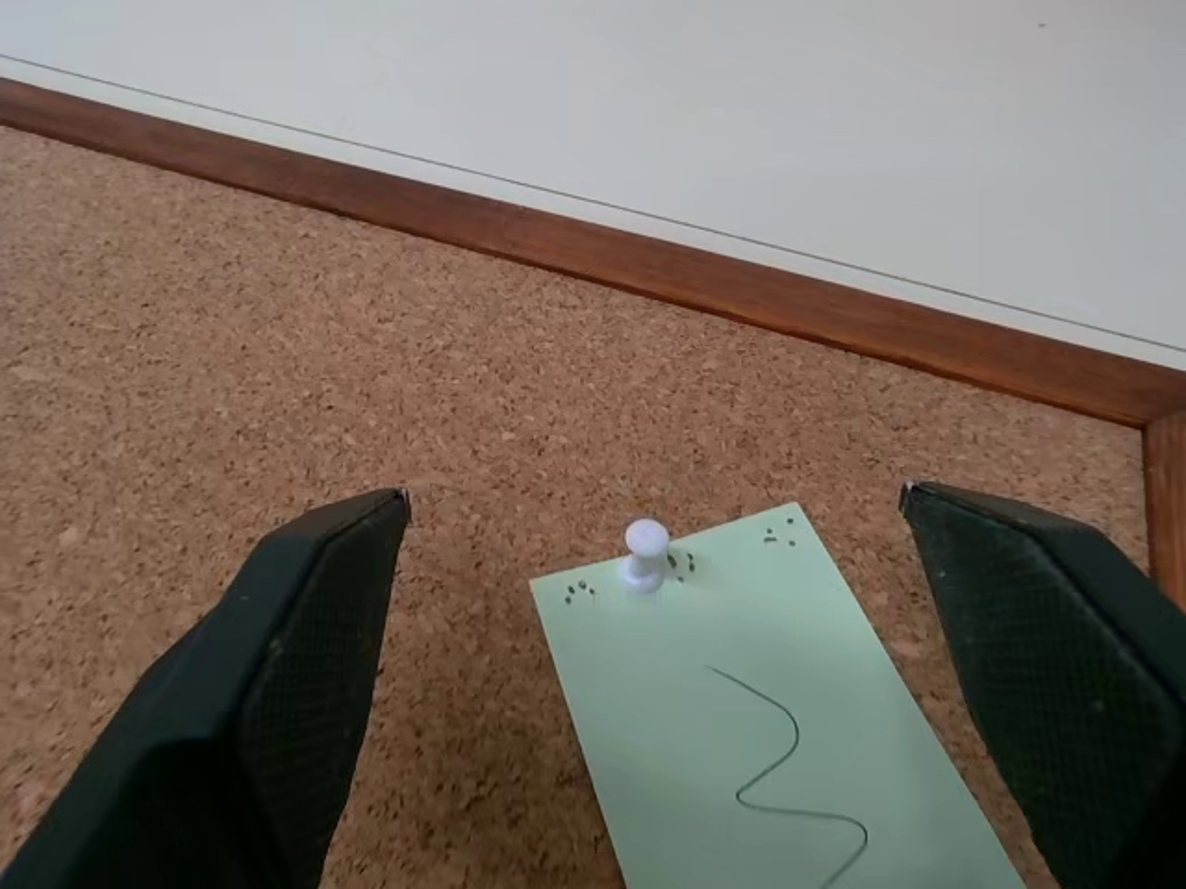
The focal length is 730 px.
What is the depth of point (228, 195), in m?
0.192
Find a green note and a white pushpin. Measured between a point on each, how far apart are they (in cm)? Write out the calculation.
Green note: pixel (760, 745), depth ~ 10.8 cm
White pushpin: pixel (649, 538), depth ~ 11.8 cm
Difference across the image ~ 3.4 cm
Depth difference = 11.8 - 10.8 = 1.0 cm
Distance = sqrt(difference across the image**2 + depth difference**2) = sqrt(3.4**2 + 1.0**2) = 3.5 cm
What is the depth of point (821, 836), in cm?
10.1
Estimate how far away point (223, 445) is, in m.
0.142
